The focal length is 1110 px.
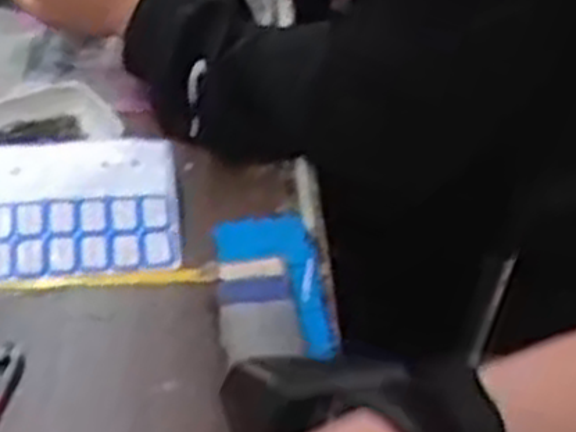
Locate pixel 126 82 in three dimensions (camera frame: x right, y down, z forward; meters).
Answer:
(-0.121, -0.100, 0.835)

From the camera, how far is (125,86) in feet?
2.749

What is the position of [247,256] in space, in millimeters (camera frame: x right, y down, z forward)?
(-23, 23, 643)

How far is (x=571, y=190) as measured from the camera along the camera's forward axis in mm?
818

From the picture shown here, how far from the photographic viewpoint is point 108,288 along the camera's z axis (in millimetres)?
648

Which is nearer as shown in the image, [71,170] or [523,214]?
[71,170]

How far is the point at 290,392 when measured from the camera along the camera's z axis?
382mm

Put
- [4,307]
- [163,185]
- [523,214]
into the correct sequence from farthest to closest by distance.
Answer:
[523,214], [163,185], [4,307]

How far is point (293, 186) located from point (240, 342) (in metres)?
0.170

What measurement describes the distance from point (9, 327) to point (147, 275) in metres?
0.088

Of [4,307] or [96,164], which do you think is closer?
[4,307]

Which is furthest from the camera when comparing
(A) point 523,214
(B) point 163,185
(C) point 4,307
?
(A) point 523,214

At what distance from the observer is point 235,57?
73.7 cm

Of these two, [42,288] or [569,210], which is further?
[569,210]

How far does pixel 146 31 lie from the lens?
0.797 metres

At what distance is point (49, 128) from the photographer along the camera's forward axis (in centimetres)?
79.4

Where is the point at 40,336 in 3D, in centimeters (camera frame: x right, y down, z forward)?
(-13.8, 6.7, 61.4)

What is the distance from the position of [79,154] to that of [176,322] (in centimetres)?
15.6

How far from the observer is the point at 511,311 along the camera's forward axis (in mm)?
889

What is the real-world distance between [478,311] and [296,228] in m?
0.266

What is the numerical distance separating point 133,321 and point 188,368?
45 millimetres

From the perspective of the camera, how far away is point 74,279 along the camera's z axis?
656mm
